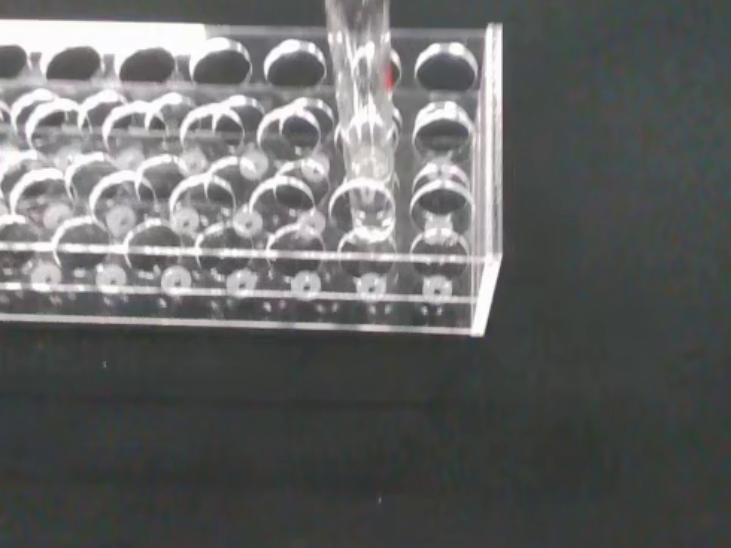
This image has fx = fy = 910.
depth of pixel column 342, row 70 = 26 cm.
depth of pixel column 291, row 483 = 31 cm.
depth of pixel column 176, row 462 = 32 cm.
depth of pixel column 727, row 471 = 31 cm.
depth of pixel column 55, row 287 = 33 cm.
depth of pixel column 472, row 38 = 30 cm.
